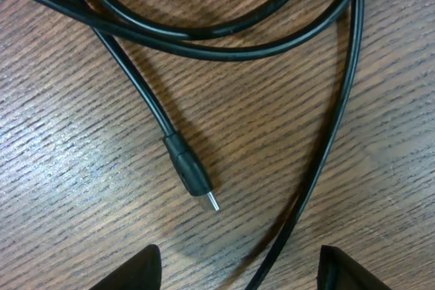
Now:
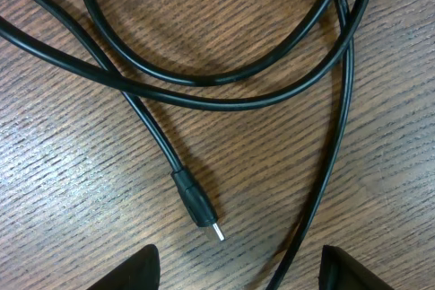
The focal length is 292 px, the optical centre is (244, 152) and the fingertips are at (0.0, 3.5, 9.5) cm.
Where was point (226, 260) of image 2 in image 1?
[222, 232]
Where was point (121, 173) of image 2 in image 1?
[109, 139]
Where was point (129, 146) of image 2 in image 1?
[117, 110]
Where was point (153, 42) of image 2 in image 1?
out of view
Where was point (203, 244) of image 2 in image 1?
[197, 215]
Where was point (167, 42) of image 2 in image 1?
out of view
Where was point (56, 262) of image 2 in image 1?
[44, 233]
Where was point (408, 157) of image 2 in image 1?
[417, 124]
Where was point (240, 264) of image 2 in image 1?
[237, 236]
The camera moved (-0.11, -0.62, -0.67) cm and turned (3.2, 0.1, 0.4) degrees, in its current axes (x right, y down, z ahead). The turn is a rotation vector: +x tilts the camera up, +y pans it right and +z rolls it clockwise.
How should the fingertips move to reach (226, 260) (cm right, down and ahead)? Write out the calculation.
In image 1: (222, 232)
Lens distortion: small
With the camera's turn undone = (222, 232) rotated by (-3.2, -0.1, -0.4) degrees = (222, 250)
Disparity in y = 250 - 260 = -10 px
Pixels from centre = 250 - 152 = 98 px
Depth = (focal length * move down - pixels from centre * move ahead) / disparity = (292 * (-0.62) - 98 * (-0.67)) / (-10) = (-181.04 - (-65.66)) / (-10) = -115.38 / (-10) = 11.5 cm
Right of the camera = (x - centre x) * depth / focal length = (226 - 244) * 11.5 / 292 = -0.7 cm
Down from the camera = (y - centre y) * depth / focal length = (260 - 152) * 11.5 / 292 = 4.3 cm
From the fingertips = (right, down, depth) - fingertips = (-0.7, 4.3, 11.5) - (0.0, 3.5, 9.5) = (-0.7, 0.8, 2.0) cm
Would the fingertips close on that exact spot? no
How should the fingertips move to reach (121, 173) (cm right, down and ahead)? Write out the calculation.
In image 1: (109, 139)
Lens distortion: small
With the camera's turn undone = (109, 139) rotated by (-3.2, -0.1, -0.4) degrees = (108, 156)
Disparity in y = 156 - 173 = -17 px
Pixels from centre = 156 - 152 = 4 px
Depth = (focal length * move down - pixels from centre * move ahead) / disparity = (292 * (-0.62) - 4 * (-0.67)) / (-17) = (-181.04 - (-2.68)) / (-17) = -178.36 / (-17) = 10.5 cm
Right of the camera = (x - centre x) * depth / focal length = (121 - 244) * 10.5 / 292 = -4.4 cm
Down from the camera = (y - centre y) * depth / focal length = (173 - 152) * 10.5 / 292 = 0.8 cm
From the fingertips = (right, down, depth) - fingertips = (-4.4, 0.8, 10.5) - (0.0, 3.5, 9.5) = (-4.4, -2.7, 1.0) cm
Would the fingertips close on that exact spot? no
